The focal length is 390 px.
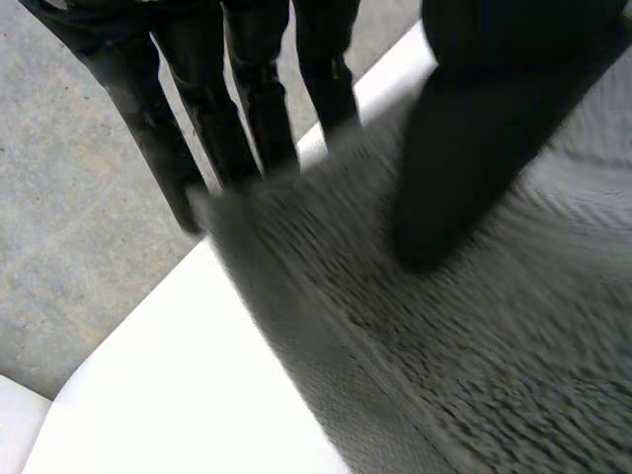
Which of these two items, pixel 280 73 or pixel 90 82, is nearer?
pixel 90 82

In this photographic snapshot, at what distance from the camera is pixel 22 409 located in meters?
0.420

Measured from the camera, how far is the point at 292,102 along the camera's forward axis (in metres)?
0.513

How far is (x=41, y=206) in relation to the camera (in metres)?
0.433

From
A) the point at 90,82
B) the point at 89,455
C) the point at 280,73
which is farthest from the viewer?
the point at 280,73

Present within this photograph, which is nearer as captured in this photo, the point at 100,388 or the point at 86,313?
the point at 100,388

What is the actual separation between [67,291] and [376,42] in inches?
20.34

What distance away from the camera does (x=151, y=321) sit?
40.6 cm

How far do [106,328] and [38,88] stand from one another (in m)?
0.286

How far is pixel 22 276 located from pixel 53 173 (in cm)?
12.6

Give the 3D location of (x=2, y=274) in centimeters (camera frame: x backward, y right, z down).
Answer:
(-43.3, -35.5, 3.8)

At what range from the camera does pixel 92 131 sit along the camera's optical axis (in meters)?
0.436

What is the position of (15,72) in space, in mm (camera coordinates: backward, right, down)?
(-400, -314, -175)

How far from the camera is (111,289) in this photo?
0.479 meters

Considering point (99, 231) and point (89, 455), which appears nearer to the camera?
point (89, 455)

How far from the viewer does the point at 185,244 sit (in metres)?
0.500

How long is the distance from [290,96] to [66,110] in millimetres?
261

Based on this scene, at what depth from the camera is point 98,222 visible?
45.8 centimetres

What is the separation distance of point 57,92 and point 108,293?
0.237 m

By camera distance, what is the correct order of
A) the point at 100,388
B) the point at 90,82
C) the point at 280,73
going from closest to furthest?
1. the point at 100,388
2. the point at 90,82
3. the point at 280,73

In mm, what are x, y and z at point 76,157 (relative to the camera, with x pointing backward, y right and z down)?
(-436, -272, -94)

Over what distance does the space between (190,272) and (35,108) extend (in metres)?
0.240

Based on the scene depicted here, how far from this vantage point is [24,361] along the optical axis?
1.511 ft
